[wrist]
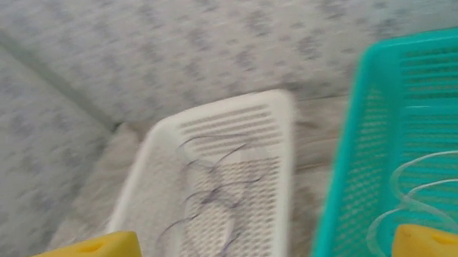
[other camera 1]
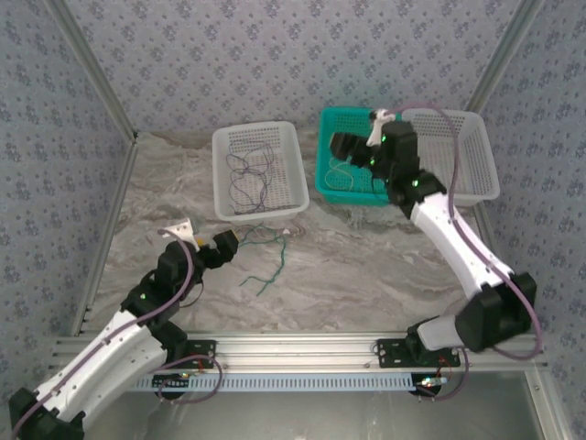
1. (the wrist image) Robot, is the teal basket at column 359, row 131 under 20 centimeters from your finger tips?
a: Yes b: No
b
